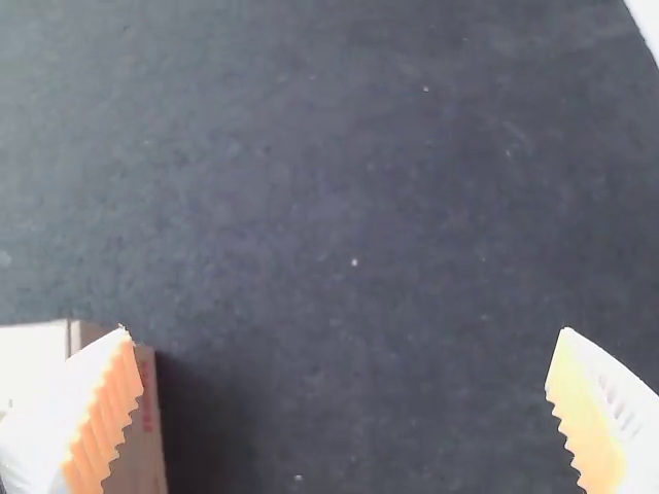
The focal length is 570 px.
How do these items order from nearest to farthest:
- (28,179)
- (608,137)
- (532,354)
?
1. (532,354)
2. (608,137)
3. (28,179)

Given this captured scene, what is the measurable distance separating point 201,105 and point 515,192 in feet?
0.728

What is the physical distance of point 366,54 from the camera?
1.227ft

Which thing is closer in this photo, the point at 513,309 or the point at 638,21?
the point at 513,309

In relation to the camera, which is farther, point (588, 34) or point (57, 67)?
point (57, 67)

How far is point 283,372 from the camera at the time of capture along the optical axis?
31.8 cm

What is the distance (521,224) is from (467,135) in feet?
0.222

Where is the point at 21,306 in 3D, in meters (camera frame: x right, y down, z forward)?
(-0.235, 0.035, 0.358)

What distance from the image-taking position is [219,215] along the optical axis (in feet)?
1.155

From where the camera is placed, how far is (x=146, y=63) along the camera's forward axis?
403 mm

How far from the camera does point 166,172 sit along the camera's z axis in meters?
0.368

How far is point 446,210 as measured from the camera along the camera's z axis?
33.2 cm

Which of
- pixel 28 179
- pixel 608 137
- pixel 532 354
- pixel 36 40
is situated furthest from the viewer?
pixel 36 40

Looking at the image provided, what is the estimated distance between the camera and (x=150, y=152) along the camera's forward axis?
375 mm

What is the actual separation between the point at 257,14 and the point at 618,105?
10.96 inches

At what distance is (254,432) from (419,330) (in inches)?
4.34

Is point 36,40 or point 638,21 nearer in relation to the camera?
point 638,21

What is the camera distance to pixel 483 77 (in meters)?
0.356

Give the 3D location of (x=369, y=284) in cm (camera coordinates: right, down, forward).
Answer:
(1.8, 1.4, 32.5)

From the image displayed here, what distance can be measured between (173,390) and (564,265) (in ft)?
0.805

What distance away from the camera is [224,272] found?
34.0 centimetres

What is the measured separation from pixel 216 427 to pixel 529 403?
0.590ft

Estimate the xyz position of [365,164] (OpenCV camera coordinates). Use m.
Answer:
(0.017, -0.059, 0.348)
